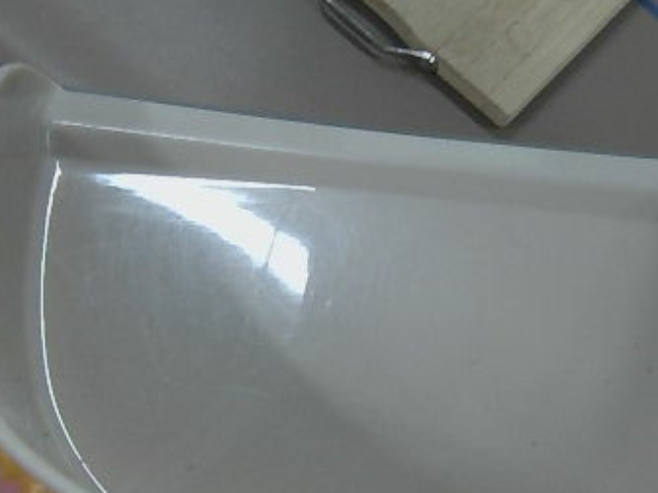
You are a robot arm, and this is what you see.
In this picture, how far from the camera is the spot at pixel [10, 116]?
24.0 cm.
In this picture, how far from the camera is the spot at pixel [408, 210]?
25.8 cm.
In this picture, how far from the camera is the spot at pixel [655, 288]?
25.6 cm.
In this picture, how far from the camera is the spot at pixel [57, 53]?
58.4 cm.
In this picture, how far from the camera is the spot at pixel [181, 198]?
25.3 cm.
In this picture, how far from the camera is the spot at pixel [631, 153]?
61.4 cm.
